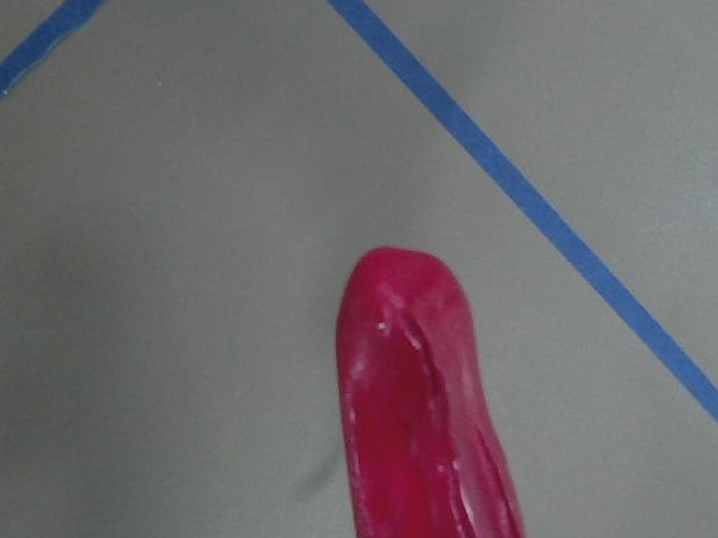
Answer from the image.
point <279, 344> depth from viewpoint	0.269m
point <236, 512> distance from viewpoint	0.278m
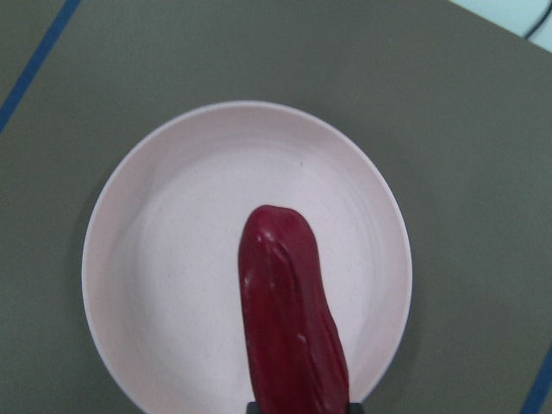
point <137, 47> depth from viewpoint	0.291m
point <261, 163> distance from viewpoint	0.271m
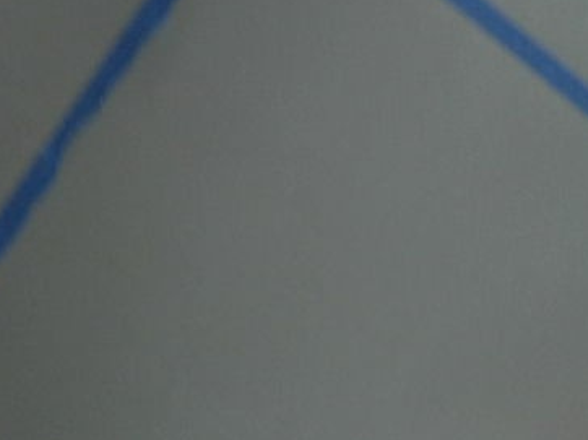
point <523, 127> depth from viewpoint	0.306m
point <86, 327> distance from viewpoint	0.269m
